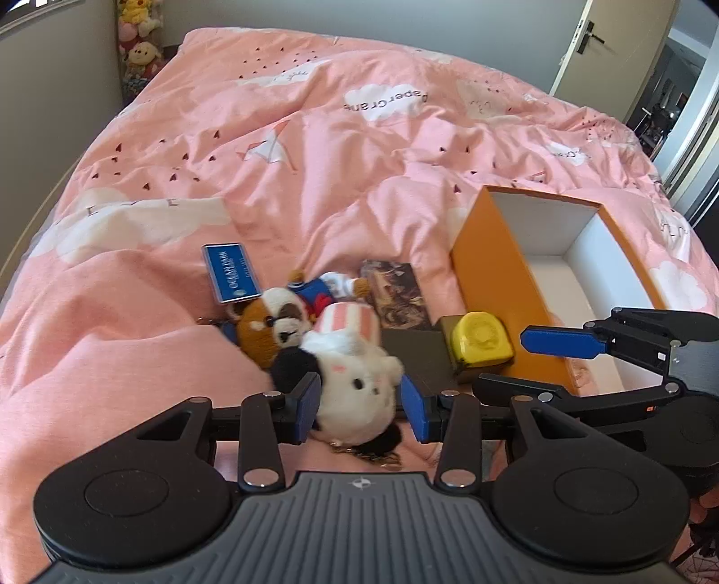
Distance of the spot at (x=373, y=219) relative to the white plush at (x=354, y=382), in cm? A rough figure will do. Approximately 24 cm.
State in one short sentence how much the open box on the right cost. I can't tell its price from the photo.
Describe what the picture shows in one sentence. Black gripper hardware with blue-tipped fingers is held over a rumpled pink bedspread with plush toys, small boxes, a yellow object and an open orange box with a white interior on it.
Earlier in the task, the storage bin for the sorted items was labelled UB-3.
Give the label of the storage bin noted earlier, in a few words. Bin label UB-3
is the orange box at (x=494, y=287) behind the white plush at (x=354, y=382) depth-wise
Return a boolean. True
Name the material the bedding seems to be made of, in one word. Fabric
